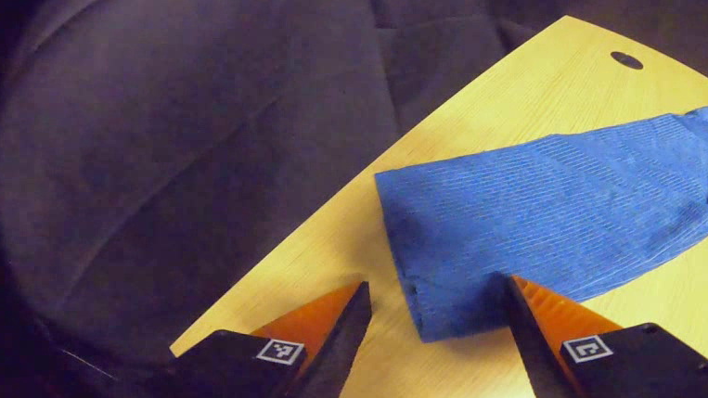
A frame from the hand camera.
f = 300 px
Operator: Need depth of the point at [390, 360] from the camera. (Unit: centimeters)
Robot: 14.8
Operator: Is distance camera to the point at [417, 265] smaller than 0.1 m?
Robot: nope
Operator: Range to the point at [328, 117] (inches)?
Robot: 22.9
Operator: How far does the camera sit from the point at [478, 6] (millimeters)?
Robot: 451
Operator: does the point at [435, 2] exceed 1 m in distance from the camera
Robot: nope
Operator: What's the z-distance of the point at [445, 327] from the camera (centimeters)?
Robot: 14.9
